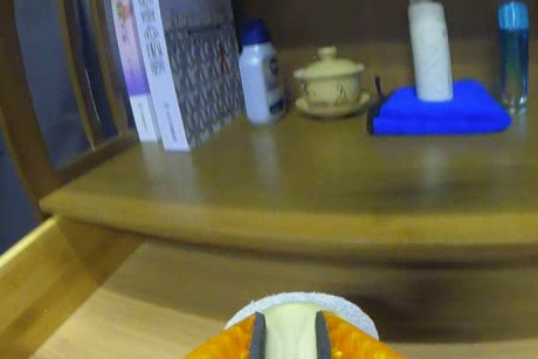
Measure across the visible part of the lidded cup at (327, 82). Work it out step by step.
Real span ≈ 7.3 cm
Edge pixels: (296, 87), (362, 78)
Span in the image = sqrt((362 - 296)^2 + (87 - 78)^2) = 67 px
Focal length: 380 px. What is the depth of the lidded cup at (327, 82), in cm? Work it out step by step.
Depth = focal length * real span / span in the image = 380 * 7.3 / 67 = 41.4 cm
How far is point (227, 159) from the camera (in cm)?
35.3
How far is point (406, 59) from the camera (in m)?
0.476
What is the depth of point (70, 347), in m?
0.261
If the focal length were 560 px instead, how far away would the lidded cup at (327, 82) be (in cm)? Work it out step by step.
Depth = focal length * real span / span in the image = 560 * 7.3 / 67 = 61.0 cm
